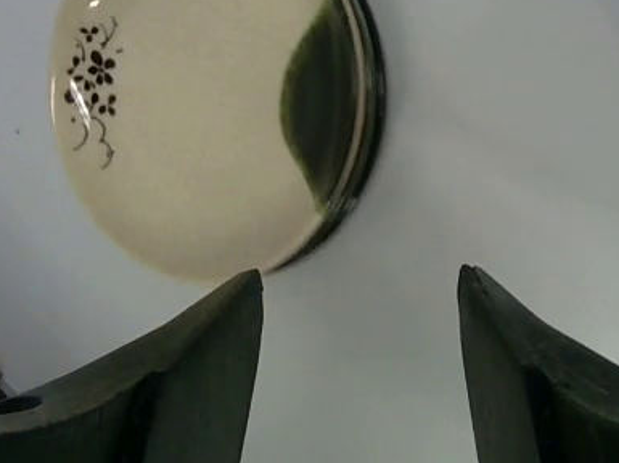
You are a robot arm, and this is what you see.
- What's the distance from my viewpoint to the small flower motif @ x=98, y=84 (cm)? Number only.
= 30.5
- Which lies at a shorter distance from the camera: the dark-rimmed plate @ x=370, y=92 or point x=24, y=31?
= dark-rimmed plate @ x=370, y=92
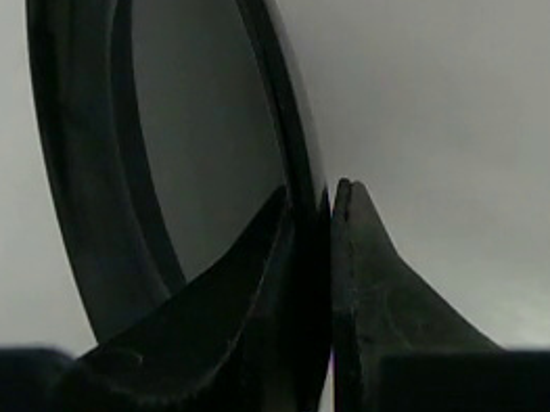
- What's the distance from my viewpoint to the plate @ x=149, y=70 (cm)? Number only.
= 20.4
